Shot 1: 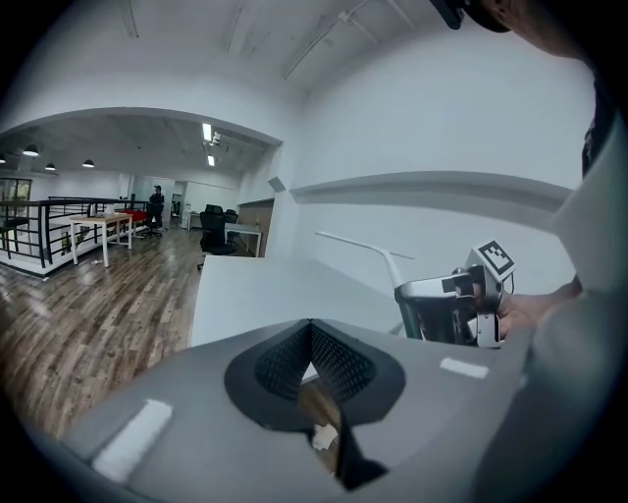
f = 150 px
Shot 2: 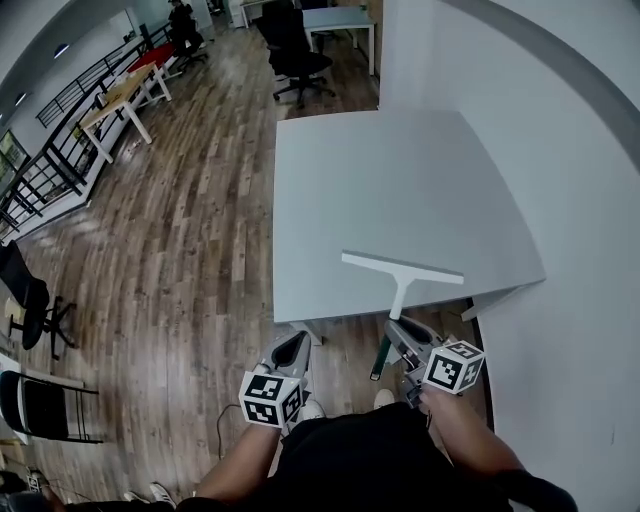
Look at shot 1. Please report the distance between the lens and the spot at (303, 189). 1.6 m
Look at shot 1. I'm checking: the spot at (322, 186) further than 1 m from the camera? yes
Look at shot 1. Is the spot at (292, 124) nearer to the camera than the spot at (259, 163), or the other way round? the spot at (292, 124)
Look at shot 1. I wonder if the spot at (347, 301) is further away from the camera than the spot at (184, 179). no
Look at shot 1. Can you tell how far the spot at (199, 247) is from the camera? 3.4 m
